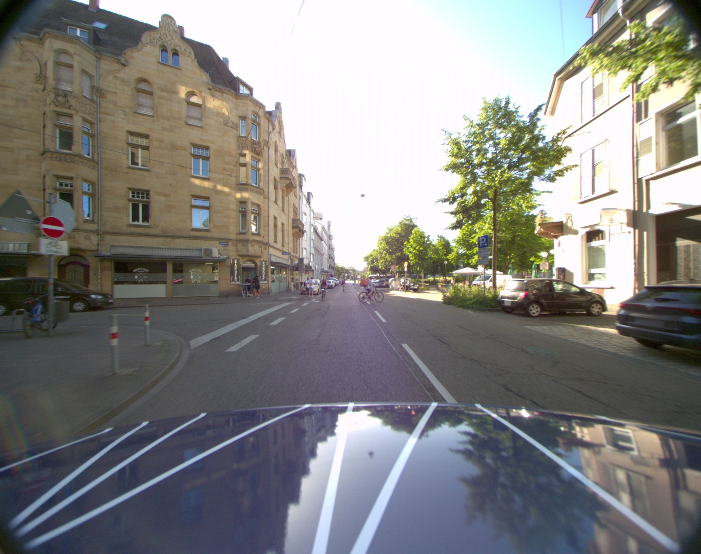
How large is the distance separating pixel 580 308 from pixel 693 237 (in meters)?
4.82

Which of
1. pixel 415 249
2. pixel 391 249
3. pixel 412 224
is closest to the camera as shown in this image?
pixel 415 249

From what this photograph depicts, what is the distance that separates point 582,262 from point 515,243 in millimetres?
19844

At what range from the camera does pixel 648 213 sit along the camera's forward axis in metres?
10.2

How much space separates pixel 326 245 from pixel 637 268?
68.6 m

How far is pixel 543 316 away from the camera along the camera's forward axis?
30.2ft

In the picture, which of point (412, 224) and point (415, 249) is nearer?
point (415, 249)

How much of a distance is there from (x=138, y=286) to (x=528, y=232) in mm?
38218

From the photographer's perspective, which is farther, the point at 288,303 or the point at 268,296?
the point at 268,296

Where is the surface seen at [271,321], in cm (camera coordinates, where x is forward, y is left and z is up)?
(985, 323, -166)

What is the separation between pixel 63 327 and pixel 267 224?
14842 millimetres

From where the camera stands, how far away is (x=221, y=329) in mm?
8284

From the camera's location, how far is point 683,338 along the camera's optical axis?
164 inches

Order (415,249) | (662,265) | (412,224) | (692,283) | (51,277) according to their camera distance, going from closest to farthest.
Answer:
(692,283) → (662,265) → (51,277) → (415,249) → (412,224)

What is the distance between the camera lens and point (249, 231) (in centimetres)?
1961

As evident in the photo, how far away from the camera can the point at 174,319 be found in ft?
34.3

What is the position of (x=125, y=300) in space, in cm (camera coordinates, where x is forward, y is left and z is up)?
(1653, 1517, -137)

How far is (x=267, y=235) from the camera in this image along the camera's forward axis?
22.0 metres

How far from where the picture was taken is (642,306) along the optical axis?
4924mm

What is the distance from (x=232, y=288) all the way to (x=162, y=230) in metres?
6.08

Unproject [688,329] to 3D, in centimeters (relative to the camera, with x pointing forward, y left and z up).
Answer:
(411, -562, -82)

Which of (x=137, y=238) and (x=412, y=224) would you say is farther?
(x=412, y=224)

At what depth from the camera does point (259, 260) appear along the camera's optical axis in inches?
841
